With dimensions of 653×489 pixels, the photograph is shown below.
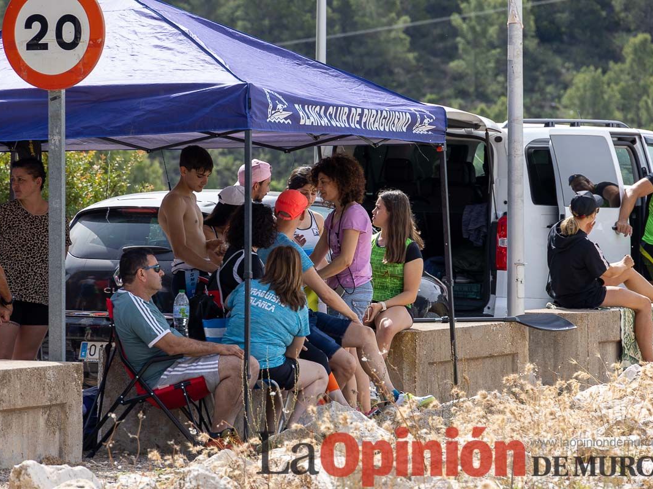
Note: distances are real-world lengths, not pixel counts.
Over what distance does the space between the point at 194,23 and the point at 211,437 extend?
3162mm

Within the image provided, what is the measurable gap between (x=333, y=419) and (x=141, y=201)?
540cm

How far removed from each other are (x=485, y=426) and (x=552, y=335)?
23.1ft

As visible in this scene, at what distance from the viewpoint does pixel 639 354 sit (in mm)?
18383

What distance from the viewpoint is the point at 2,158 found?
1192 inches

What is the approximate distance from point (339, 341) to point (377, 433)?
330 centimetres

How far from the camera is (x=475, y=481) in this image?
8705 mm

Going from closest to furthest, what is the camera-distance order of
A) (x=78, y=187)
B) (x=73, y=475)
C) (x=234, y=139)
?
(x=73, y=475)
(x=234, y=139)
(x=78, y=187)

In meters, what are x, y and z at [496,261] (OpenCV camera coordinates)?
(1.44, 0.14, 17.33)

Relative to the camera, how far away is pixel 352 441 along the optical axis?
902cm

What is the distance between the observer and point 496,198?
17.4 m

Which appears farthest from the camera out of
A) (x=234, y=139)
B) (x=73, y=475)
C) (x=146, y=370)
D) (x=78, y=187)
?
(x=78, y=187)

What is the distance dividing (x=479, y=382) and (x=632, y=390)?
3449 millimetres

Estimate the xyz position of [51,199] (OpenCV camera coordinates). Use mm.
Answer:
(-1410, -230, 10457)

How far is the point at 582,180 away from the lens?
17.5m

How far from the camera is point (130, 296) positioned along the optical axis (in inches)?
443

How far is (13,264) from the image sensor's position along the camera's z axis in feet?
42.3

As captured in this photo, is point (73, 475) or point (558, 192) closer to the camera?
point (73, 475)

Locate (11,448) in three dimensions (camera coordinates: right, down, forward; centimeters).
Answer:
(-156, 101, 1013)

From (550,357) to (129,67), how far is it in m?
6.45

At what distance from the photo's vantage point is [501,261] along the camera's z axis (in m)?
17.3

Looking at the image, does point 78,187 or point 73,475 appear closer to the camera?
point 73,475

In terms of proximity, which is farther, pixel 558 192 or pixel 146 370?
pixel 558 192
